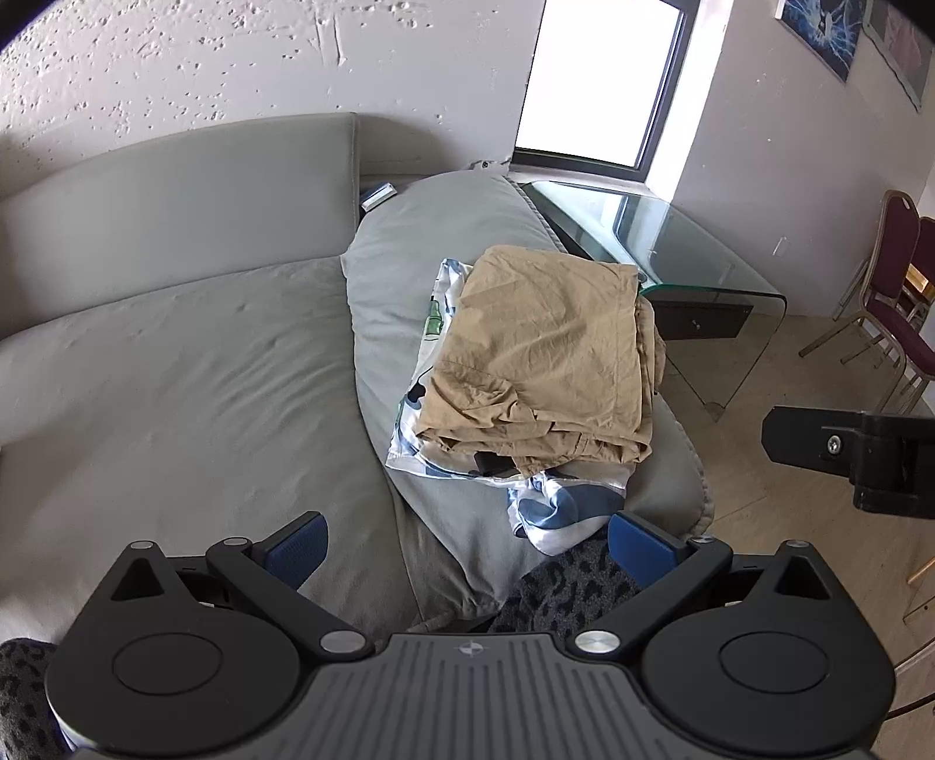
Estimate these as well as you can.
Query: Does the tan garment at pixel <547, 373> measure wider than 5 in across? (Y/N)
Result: Y
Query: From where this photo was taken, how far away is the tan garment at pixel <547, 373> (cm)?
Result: 36.8 cm
